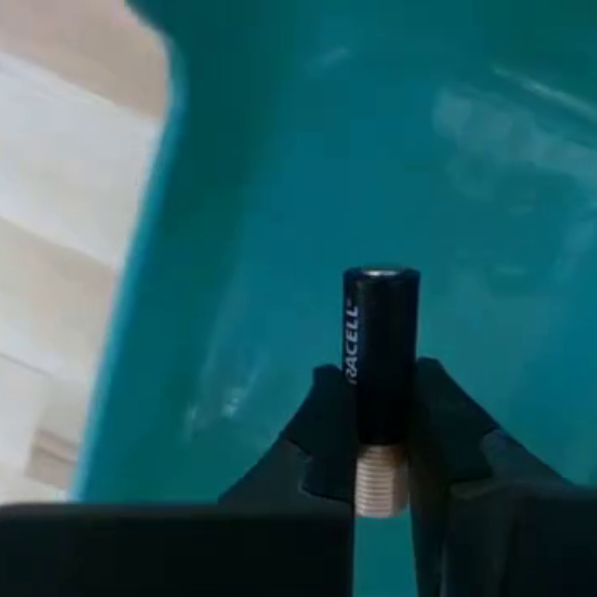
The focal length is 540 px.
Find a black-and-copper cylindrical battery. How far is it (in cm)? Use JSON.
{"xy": [380, 330], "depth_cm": 9.4}
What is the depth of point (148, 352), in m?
0.129
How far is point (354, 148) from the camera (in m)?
0.134
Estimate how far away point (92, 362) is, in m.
0.169
